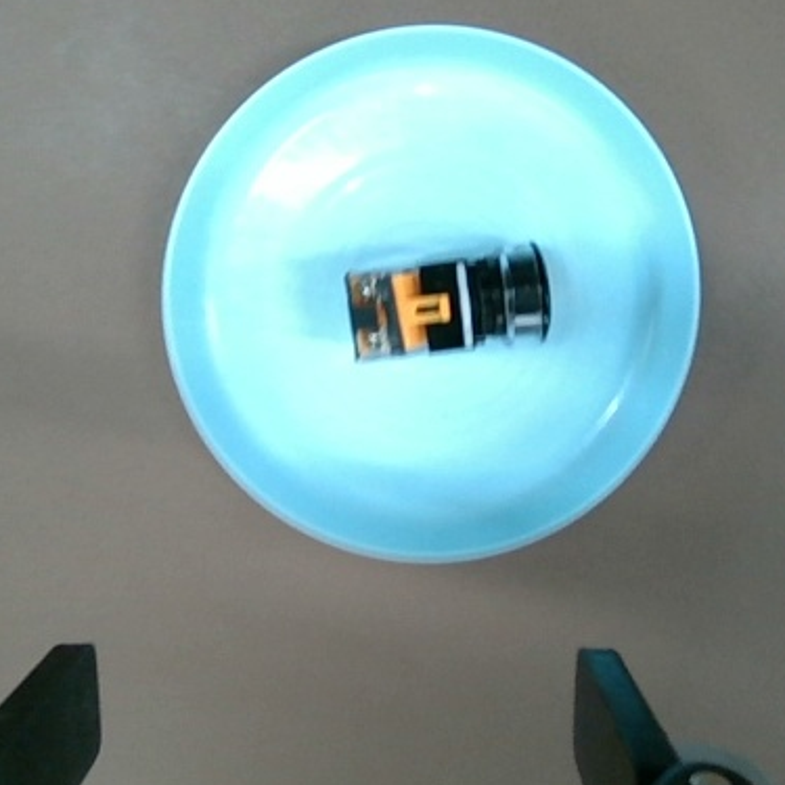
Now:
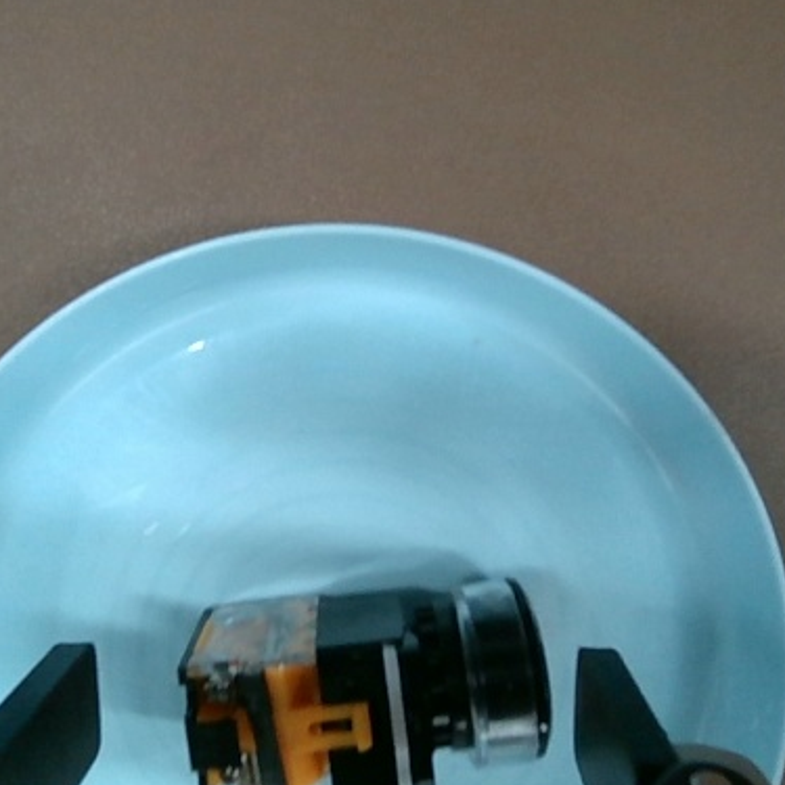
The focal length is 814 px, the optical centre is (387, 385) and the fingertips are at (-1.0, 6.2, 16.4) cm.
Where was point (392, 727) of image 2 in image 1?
[461, 309]
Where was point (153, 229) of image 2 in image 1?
[312, 34]
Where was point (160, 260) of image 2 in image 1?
[319, 53]
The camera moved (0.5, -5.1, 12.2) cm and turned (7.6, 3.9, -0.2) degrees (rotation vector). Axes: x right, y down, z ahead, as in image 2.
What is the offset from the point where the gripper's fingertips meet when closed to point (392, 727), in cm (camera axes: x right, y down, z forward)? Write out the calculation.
Match in image 1: (461, 309)
Lens distortion: small
Without the rotation = (461, 309) rotated by (-7.6, -3.9, 0.2) degrees = (405, 417)
Disparity in y = 417 - 727 = -310 px
Pixels from centre = 417 - 385 = 32 px
Depth = (focal length * move down - pixels from centre * move ahead) / disparity = (814 * (-5.1) - 32 * 12.2) / (-310) = (-4151.4 - 390.4) / (-310) = -4541.8 / (-310) = 14.7 cm
Right of the camera = (x - centre x) * depth / focal length = (392 - 387) * 14.7 / 814 = 0.1 cm
Down from the camera = (y - centre y) * depth / focal length = (727 - 385) * 14.7 / 814 = 6.2 cm
Offset = (right, down, depth) - fingertips = (0.1, 6.2, 14.7) - (-1.0, 6.2, 16.4) = (1.1, 0.0, -1.7) cm
If I closed now, would that point be between the fingertips? yes
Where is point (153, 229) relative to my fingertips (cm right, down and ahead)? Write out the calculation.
Match in image 1: (312, 34)
Lens distortion: small
Without the rotation = (312, 34) rotated by (-7.6, -3.9, 0.2) degrees = (261, 153)
Disparity in x = 261 - 153 = 108 px
Pixels from centre = 261 - 387 = -126 px
Depth = (focal length * move right - pixels from centre * move ahead) / disparity = (814 * 0.5 - (-126) * 12.2) / 108 = (407 - (-1537.2)) / 108 = 1944.2 / 108 = 18.0 cm
Right of the camera = (x - centre x) * depth / focal length = (153 - 387) * 18.0 / 814 = -5.2 cm
Down from the camera = (y - centre y) * depth / focal length = (229 - 385) * 18.0 / 814 = -3.4 cm
Offset = (right, down, depth) - fingertips = (-5.2, -3.4, 18.0) - (-1.0, 6.2, 16.4) = (-4.2, -9.6, 1.6) cm
If I closed now, would that point be between the fingertips? no
